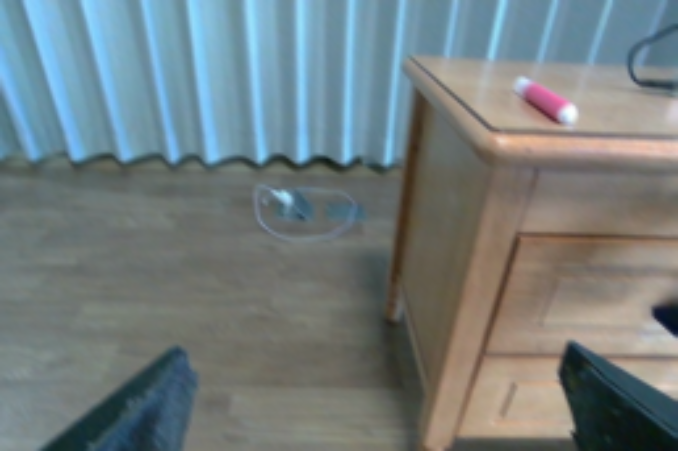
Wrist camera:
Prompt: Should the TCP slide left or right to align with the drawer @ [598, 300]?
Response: right

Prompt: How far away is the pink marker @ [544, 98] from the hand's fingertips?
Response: 15.4 inches

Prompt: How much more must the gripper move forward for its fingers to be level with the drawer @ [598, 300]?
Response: 11.6 inches

